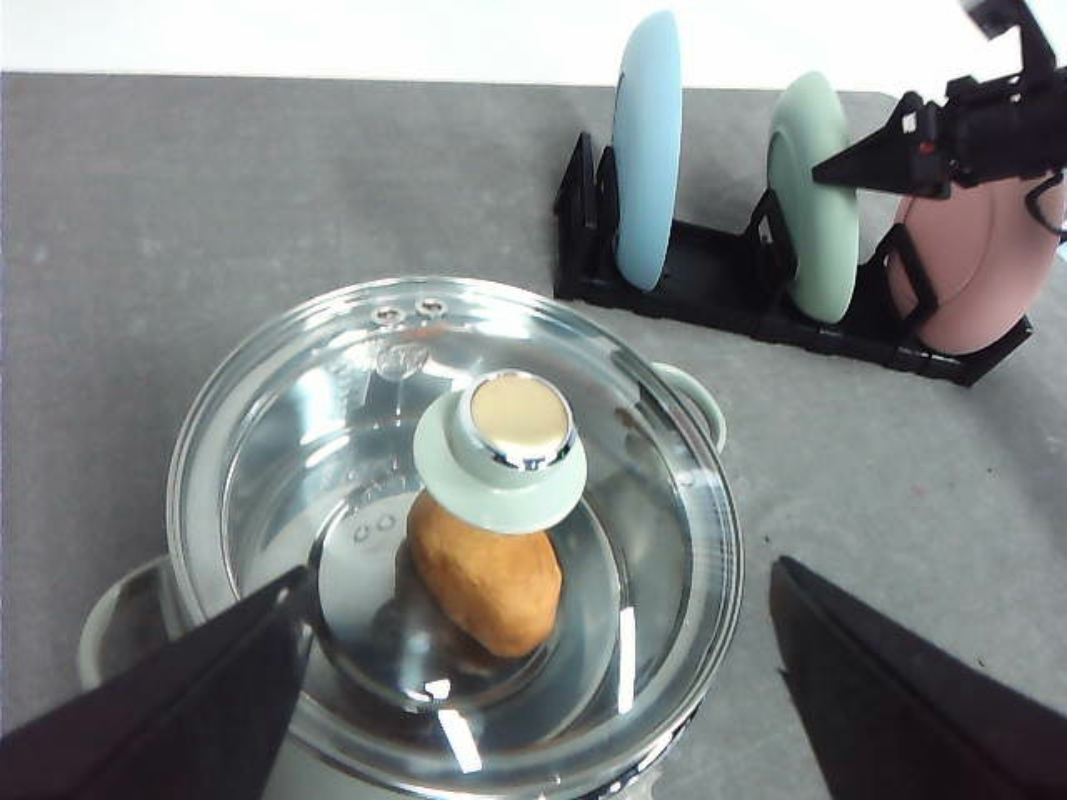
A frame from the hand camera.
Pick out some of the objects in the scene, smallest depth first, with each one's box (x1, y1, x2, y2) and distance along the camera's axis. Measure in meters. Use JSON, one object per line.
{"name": "glass pot lid", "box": [167, 278, 742, 797], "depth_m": 0.373}
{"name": "blue plate", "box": [612, 12, 682, 292], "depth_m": 0.494}
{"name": "green plate", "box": [767, 72, 859, 323], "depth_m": 0.573}
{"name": "pink plate", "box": [889, 178, 1067, 355], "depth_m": 0.600}

